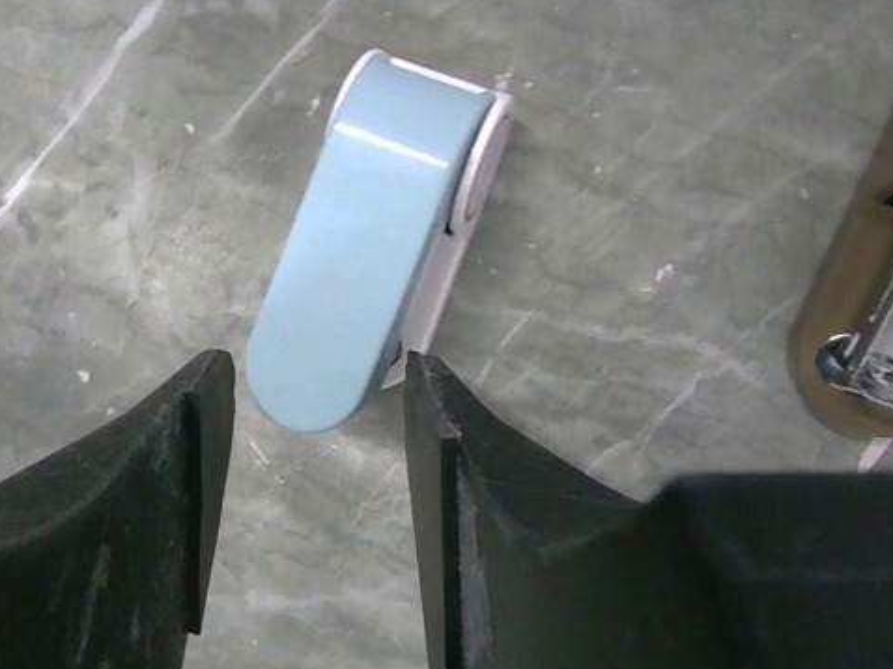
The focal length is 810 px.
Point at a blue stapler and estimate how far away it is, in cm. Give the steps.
Position in the image: (419, 124)
Endpoints: (310, 430), (438, 73)
Size in pixels = √((438 − 310)² + (430 − 73)²) = 379 px
Real size ≈ 6.3 cm
Depth = focal length × real size ÷ size in pixels = 810 × 6.3 ÷ 379 = 13.5 cm
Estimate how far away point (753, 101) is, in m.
0.14
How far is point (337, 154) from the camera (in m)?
0.13
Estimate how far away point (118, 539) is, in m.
0.08
